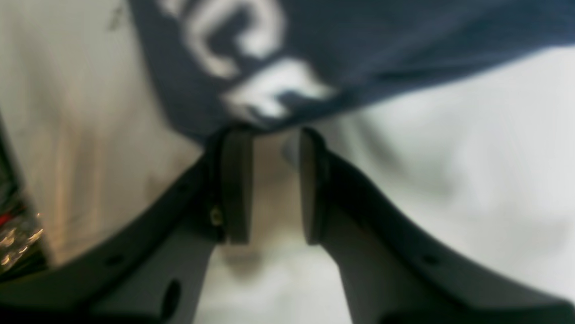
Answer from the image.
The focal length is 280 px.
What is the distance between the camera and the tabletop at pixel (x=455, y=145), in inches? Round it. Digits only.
5
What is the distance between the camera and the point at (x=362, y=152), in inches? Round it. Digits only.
5
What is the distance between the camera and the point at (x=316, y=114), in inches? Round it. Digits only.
5
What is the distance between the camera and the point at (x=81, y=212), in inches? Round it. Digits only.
7
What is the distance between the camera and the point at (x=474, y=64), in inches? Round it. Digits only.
5
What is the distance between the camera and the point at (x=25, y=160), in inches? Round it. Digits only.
7
